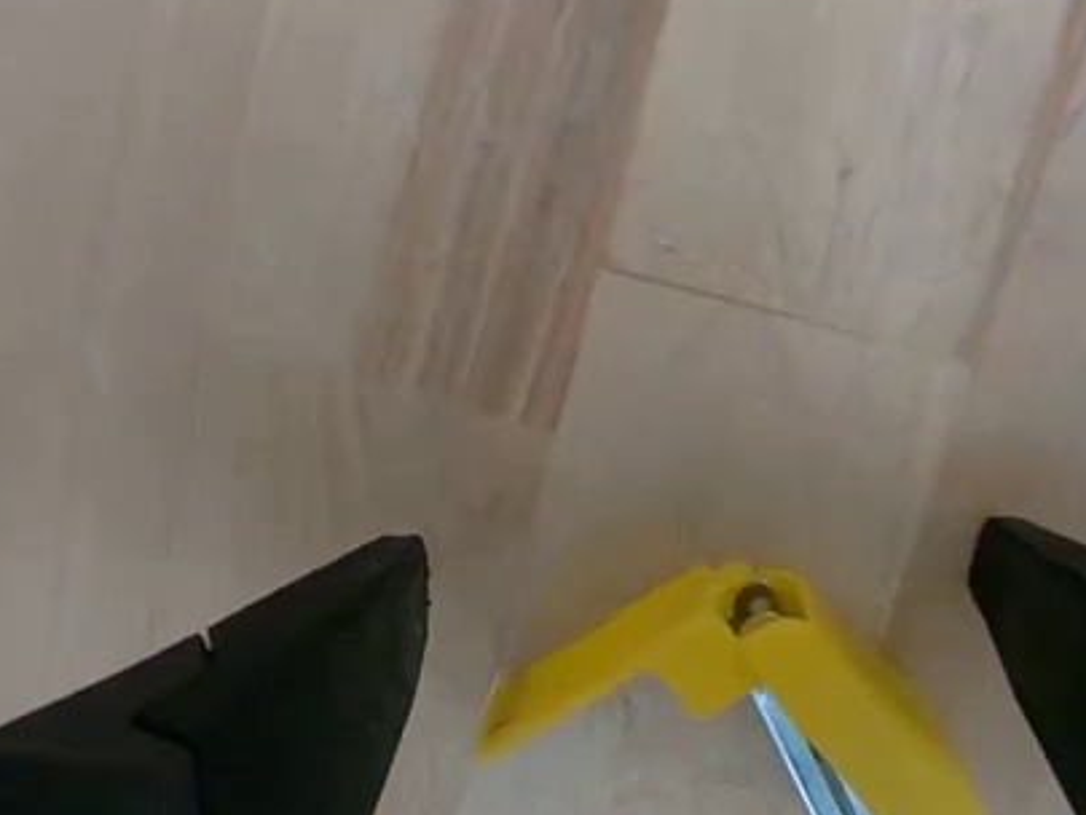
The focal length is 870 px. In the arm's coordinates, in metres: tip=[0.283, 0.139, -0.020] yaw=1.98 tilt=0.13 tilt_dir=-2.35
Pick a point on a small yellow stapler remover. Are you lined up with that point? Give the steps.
Small yellow stapler remover: pixel (733, 634)
Where the gripper would land: (703, 560)
Error right in the picture ≈ 0.002 m
Error up in the picture ≈ 0.001 m
Picture right, in the arm's axes = (cos(yaw), sin(yaw)) = (cos(1.98), sin(1.98)) = (-0.398, 0.917)
Picture up, in the arm's axes = (-sin(yaw), cos(yaw)) = (-0.917, -0.398)
Move = error right · picture right + error up · picture up = 0.002 · (-0.398, 0.917) + 0.001 · (-0.917, -0.398) = (-0.002, 0.001) m
New position = tip + move = (0.283, 0.139) + (-0.002, 0.001) = (0.281, 0.140) m
Distance to move = √((-0.002)² + 0.001²) = 0.002 m
Lined up (within 0.02 m)? 0.002 < 0.02, so yes
